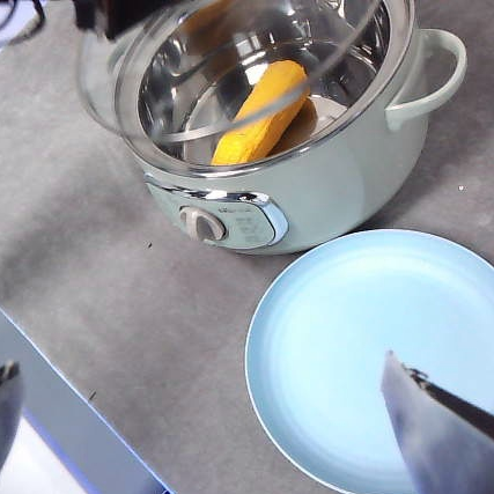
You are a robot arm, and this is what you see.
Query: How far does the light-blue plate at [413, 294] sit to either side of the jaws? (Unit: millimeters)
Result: The lateral offset of the light-blue plate at [413, 294] from the gripper fingertips is 159 millimetres to the right.
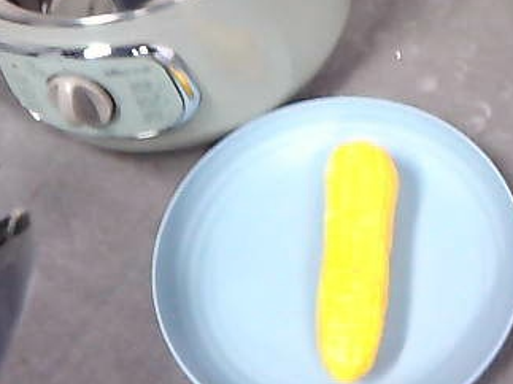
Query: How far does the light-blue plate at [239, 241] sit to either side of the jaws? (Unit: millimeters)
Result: The lateral offset of the light-blue plate at [239, 241] from the gripper fingertips is 29 millimetres to the left.
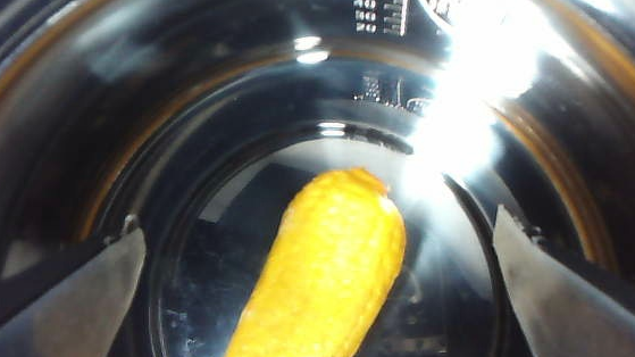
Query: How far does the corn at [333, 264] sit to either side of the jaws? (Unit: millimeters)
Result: The lateral offset of the corn at [333, 264] from the gripper fingertips is 3 millimetres to the right.
